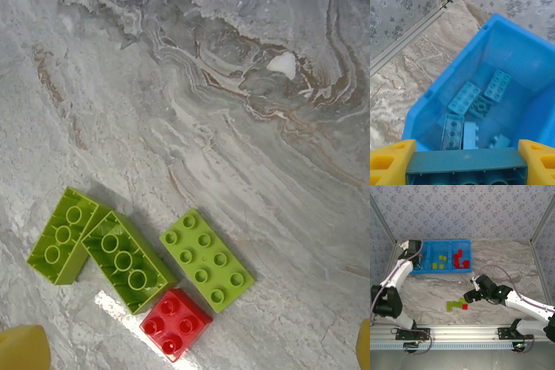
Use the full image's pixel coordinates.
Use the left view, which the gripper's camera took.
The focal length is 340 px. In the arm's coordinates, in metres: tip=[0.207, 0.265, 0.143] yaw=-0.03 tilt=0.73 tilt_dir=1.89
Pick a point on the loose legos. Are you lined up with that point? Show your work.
Loose legos: pixel (128, 261)
Going straight down, the gripper lands at: (263, 311)
Error right in the image ≈ -0.087 m
Error up in the image ≈ 0.033 m
Image right, in the arm's axes = (cos(yaw), sin(yaw)) = (cos(-0.03), sin(-0.03)) = (1.000, -0.030)
Image up, in the arm's axes = (-sin(yaw), cos(yaw)) = (0.030, 1.000)
Move = error right · image right + error up · image up = -0.087 · (1.000, -0.030) + 0.033 · (0.030, 1.000) = (-0.086, 0.036) m
New position = tip + move = (0.207, 0.265) + (-0.086, 0.036) = (0.121, 0.301) m
Length of the move = √((-0.086)² + 0.036²) = 0.093 m
Lined up (within 0.02 m)? 0.093 ≥ 0.02, so no
